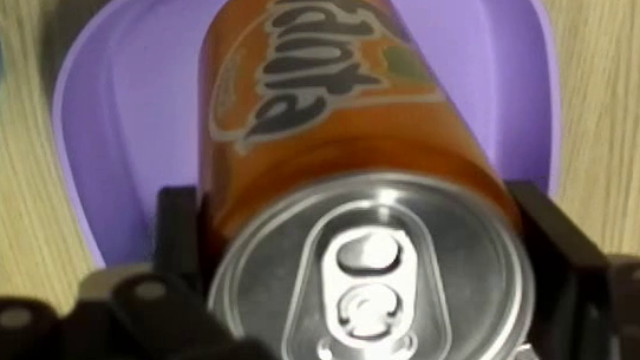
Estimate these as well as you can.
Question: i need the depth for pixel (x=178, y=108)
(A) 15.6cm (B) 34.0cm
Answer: (B)

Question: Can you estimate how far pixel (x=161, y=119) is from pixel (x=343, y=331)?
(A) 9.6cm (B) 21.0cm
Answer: (B)

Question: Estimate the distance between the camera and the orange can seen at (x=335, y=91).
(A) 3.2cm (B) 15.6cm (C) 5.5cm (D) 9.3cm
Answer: (B)

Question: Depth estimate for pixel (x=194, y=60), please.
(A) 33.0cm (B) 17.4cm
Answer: (A)

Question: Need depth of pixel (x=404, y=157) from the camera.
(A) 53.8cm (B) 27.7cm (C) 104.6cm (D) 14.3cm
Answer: (D)

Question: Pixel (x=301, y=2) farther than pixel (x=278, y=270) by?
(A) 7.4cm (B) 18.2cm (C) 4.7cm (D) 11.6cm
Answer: (C)

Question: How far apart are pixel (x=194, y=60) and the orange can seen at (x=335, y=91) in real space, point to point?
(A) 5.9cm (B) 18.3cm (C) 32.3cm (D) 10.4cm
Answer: (B)

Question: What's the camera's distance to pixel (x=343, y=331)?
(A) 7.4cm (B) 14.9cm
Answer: (B)

